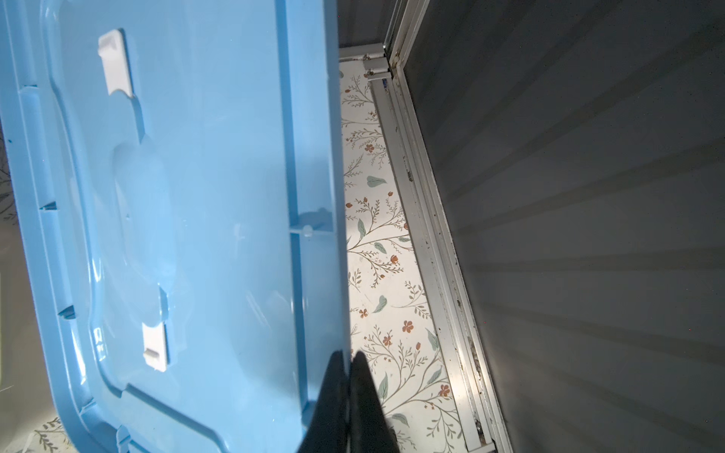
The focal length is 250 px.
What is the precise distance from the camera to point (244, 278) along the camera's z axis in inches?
4.11

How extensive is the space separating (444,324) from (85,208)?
0.417 m

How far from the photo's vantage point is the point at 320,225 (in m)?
0.084

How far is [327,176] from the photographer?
7.9cm

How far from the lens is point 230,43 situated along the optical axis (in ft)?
0.297

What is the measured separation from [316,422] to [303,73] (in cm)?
9.0

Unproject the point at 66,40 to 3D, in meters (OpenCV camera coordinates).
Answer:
(-0.148, -0.089, 0.133)

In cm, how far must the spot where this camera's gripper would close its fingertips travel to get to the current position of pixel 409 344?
31.3

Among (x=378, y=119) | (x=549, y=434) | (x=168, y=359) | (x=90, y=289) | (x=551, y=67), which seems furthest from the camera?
(x=378, y=119)

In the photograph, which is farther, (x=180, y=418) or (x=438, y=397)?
(x=438, y=397)

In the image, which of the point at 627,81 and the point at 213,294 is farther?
the point at 627,81

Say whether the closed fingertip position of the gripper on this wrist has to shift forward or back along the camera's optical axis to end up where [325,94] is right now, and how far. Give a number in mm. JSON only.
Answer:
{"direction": "back", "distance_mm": 19}

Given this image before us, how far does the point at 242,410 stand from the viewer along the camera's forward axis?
11.7 centimetres

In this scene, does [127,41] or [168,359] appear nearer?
[127,41]

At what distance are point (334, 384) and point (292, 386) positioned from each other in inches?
1.44

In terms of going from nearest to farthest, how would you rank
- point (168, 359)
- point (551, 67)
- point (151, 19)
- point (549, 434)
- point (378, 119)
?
point (151, 19)
point (168, 359)
point (551, 67)
point (549, 434)
point (378, 119)

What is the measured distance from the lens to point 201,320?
120mm

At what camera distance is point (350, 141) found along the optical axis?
0.418 m

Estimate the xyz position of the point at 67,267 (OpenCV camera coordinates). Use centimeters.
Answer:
(-18.7, 2.9, 16.9)

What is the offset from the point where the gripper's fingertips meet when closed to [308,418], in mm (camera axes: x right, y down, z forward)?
(-15, 22, 6)

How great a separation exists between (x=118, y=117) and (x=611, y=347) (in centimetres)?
38.3

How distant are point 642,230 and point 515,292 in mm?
159

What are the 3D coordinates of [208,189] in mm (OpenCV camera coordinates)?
(-58, -12, 105)

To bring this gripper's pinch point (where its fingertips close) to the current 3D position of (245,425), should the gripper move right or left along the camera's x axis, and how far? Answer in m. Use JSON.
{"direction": "left", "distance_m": 0.047}

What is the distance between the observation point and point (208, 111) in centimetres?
9.9

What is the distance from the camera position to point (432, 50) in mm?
394

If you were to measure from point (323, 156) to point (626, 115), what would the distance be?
0.763 feet
